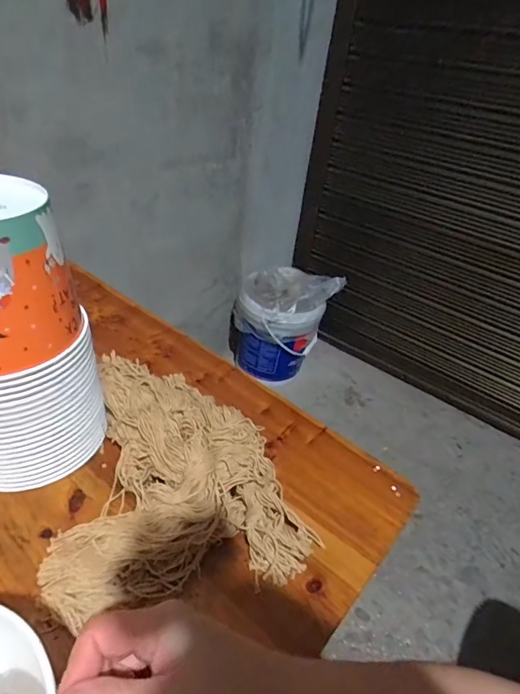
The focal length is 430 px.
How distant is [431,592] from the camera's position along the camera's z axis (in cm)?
111.9

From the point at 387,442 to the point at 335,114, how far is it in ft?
3.828

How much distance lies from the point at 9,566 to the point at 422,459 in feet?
4.563

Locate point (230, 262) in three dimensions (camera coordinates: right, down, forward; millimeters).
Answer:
(-106, -303, 1551)

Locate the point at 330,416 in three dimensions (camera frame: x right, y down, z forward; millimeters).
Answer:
(261, 255, 1586)

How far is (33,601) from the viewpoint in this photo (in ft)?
1.281

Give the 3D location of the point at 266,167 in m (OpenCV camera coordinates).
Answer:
(0.023, -0.607, 1.455)

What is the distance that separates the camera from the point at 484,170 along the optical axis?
1374 millimetres

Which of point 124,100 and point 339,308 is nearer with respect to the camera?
point 124,100

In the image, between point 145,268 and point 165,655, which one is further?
point 145,268

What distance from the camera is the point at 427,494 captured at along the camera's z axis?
4.529ft

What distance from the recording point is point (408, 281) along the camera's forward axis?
5.569ft

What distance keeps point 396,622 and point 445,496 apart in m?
0.461

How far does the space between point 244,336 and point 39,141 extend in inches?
34.52

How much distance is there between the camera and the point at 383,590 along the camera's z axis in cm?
109.7

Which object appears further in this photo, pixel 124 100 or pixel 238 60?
pixel 238 60

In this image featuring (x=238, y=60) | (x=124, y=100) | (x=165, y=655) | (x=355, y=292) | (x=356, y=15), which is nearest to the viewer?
(x=165, y=655)

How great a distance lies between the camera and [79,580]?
1.271 feet

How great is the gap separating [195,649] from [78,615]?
194 mm

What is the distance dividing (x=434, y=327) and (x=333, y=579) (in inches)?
56.43

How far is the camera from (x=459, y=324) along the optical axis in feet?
5.282

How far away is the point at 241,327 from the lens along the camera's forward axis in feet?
5.091

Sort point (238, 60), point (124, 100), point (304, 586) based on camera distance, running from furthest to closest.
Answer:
point (238, 60) → point (124, 100) → point (304, 586)
